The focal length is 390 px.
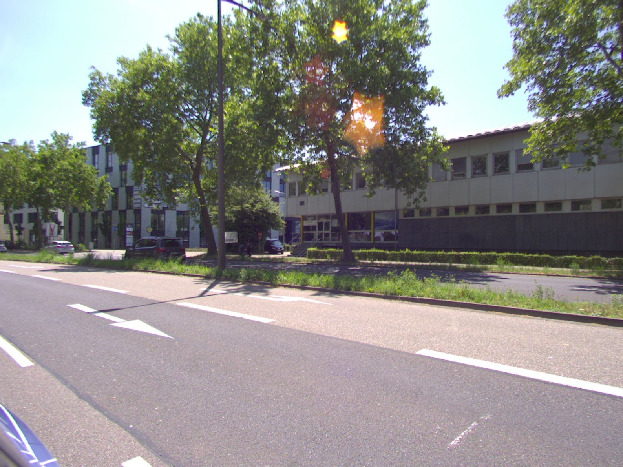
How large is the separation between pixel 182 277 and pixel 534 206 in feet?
77.5

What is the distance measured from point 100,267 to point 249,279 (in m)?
12.9

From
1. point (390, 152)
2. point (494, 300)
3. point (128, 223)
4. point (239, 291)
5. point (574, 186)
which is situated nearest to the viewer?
point (494, 300)

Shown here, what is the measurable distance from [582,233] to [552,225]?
1700 mm

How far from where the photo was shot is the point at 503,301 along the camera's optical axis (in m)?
7.98

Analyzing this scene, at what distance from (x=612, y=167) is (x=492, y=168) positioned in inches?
267

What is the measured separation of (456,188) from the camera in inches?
1108

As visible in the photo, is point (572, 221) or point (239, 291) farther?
point (572, 221)

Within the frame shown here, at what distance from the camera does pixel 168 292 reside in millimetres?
11681

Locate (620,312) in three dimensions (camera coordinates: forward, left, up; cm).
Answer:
(666, -543, -135)

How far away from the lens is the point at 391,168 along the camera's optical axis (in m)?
19.7

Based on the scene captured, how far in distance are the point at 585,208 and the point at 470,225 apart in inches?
278

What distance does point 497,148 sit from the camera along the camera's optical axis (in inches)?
1031

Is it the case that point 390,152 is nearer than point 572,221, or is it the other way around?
point 390,152

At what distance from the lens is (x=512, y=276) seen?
14.6 metres

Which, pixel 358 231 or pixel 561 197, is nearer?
pixel 561 197

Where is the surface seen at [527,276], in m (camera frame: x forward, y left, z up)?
(14.73, -8.32, -1.60)

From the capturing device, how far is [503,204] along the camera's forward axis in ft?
86.4

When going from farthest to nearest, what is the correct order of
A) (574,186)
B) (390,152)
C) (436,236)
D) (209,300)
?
(436,236) > (574,186) > (390,152) > (209,300)

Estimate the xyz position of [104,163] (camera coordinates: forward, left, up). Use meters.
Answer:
(69.93, 36.10, 11.96)

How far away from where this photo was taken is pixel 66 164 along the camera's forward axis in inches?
2140

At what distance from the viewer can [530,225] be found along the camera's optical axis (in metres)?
25.1

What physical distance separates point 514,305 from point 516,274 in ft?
28.3
